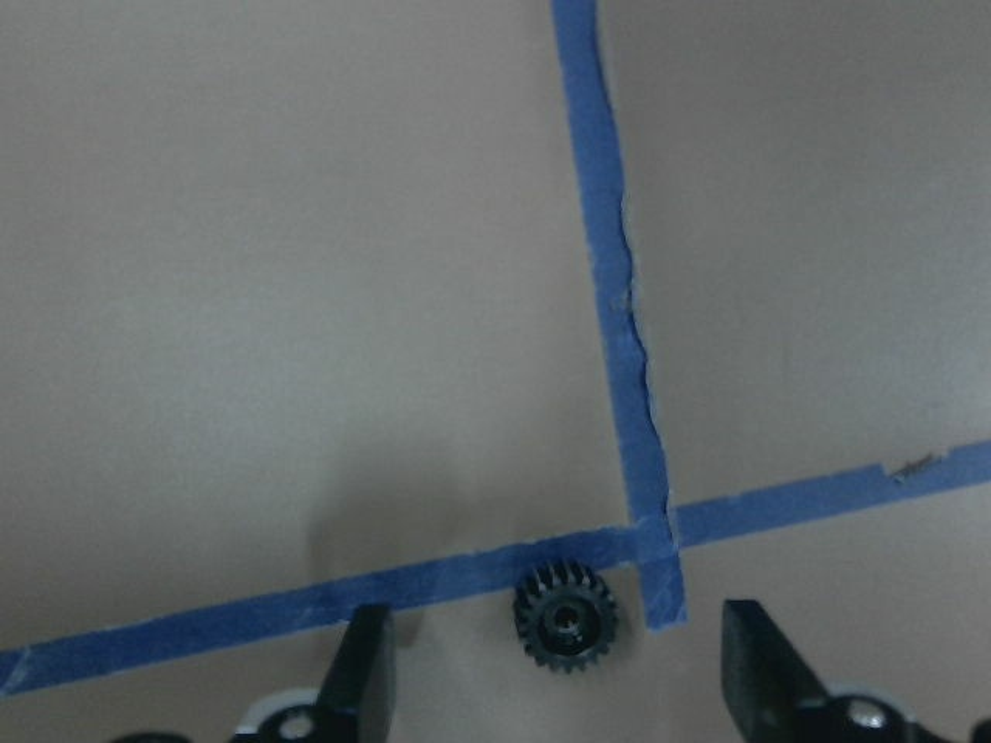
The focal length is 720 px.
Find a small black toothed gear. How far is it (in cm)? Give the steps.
Location: (565, 604)
Edges: (565, 561), (565, 671)
Span in pixels = 671 − 561 = 110 px
Physical span ≈ 2.4 cm
Depth = focal length × physical span ÷ span in pixels = 720 × 2.4 ÷ 110 = 15.7 cm
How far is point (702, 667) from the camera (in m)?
0.17
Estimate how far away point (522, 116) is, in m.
0.15
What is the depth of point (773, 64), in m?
0.15
